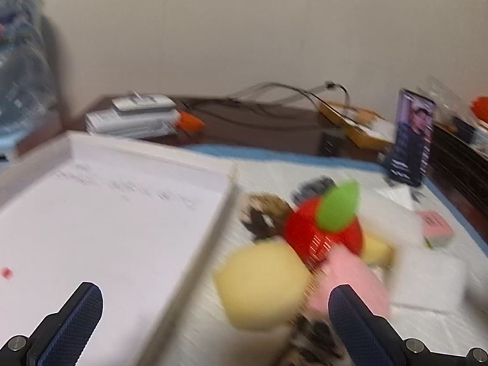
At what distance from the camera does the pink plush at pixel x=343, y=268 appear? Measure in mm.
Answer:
163 millimeters
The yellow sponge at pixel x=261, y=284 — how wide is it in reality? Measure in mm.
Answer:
60 millimeters
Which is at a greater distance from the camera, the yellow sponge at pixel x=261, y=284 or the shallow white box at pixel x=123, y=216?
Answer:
the shallow white box
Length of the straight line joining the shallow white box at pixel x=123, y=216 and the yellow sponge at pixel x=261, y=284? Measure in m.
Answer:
0.162 meters
